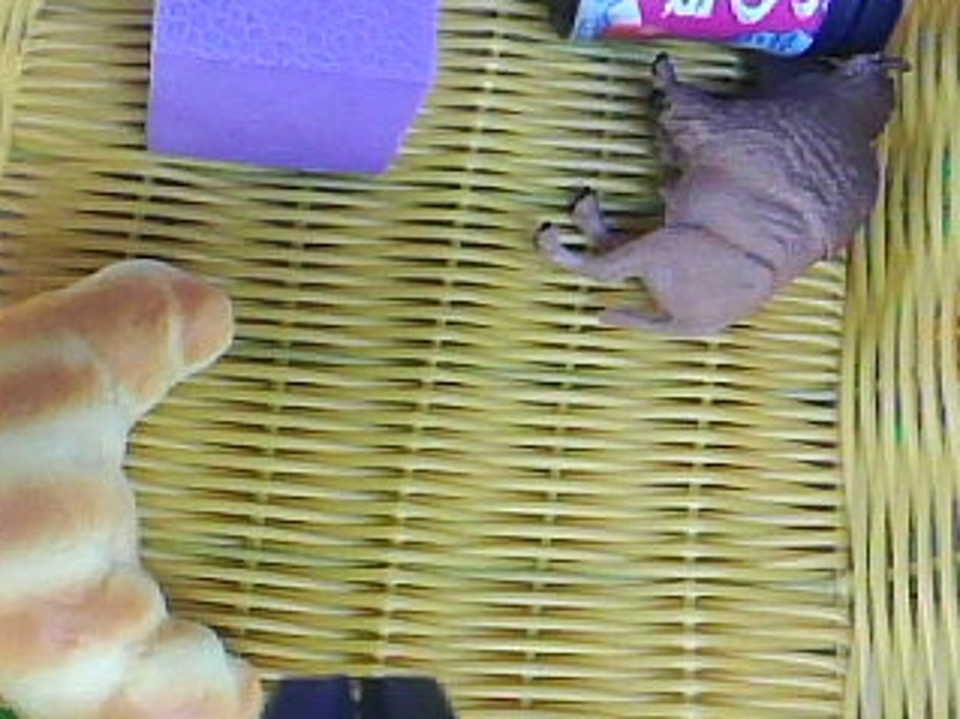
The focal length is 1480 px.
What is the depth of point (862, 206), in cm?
35.2
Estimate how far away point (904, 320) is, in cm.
35.5
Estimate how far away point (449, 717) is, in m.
0.105
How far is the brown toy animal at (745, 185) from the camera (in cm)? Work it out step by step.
True span ≈ 5.4 cm
Endpoints: (657, 126), (841, 251)
Span in pixels = sqrt((841 - 657)^2 + (251 - 126)^2) = 222 px
Distance = focal length * true span / span in pixels = 1480 * 5.4 / 222 = 36.0 cm
